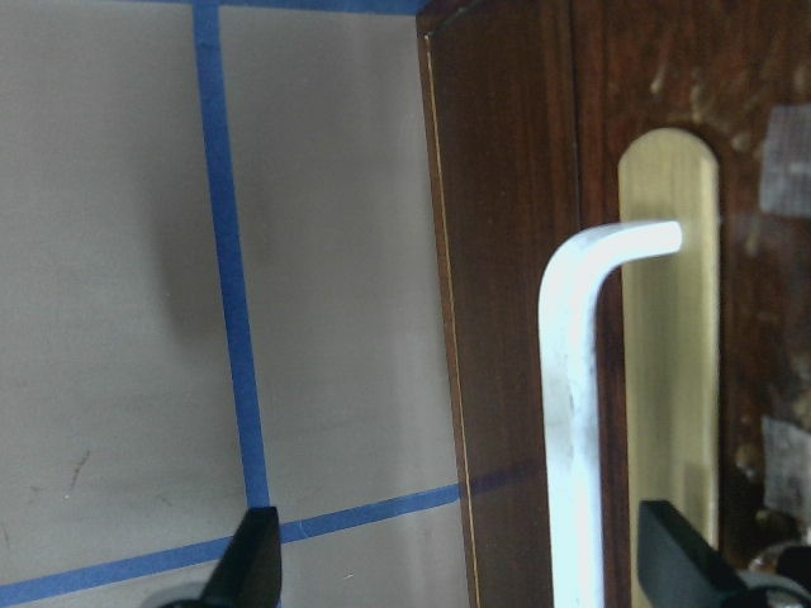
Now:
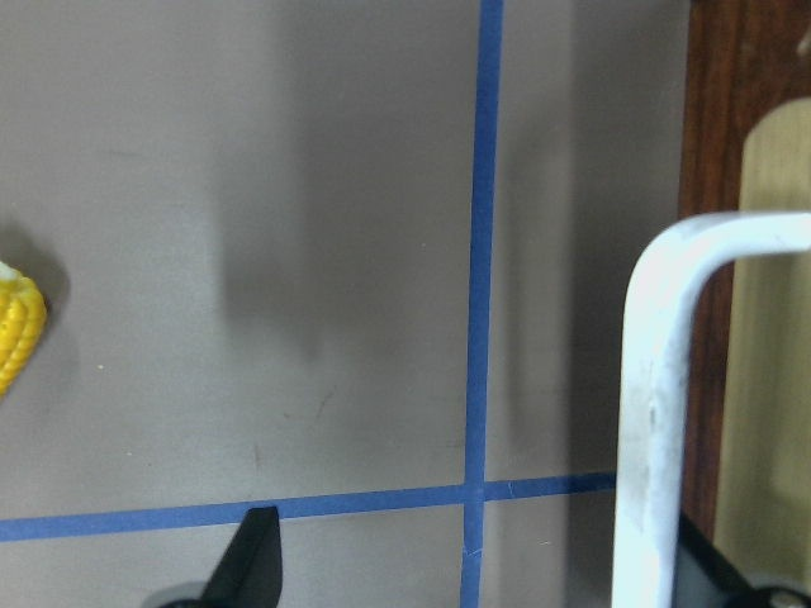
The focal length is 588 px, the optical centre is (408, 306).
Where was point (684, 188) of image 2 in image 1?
[436, 214]
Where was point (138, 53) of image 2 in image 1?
out of view
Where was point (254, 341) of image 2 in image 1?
out of view
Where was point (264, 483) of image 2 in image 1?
[19, 563]
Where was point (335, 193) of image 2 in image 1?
[57, 250]
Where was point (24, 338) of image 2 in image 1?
out of view
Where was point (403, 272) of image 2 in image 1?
[149, 325]
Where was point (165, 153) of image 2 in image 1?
out of view
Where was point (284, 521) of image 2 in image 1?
[50, 599]
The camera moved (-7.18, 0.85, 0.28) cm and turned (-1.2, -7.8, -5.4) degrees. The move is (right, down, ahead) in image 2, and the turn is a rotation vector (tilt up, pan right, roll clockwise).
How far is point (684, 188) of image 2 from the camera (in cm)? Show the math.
Match in image 1: (436, 214)
Lens distortion: small
Corrected for the turn = (436, 214) rotated by (1.2, 7.8, 5.4) degrees = (527, 207)
Shift in x = 527 - 684 = -157 px
Pixels from centre = 527 - 408 = 119 px
Depth = (focal length * move right - pixels from centre * move ahead) / shift = (588 * (-7.18) - 119 * 0.28) / (-157) = (-4221.84 - 33.32) / (-157) = -4255.16 / (-157) = 27.1 cm
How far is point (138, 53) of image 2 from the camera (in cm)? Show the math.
Match in image 1: out of view, so can't triangulate
Depth by eye ~ 21.9 cm
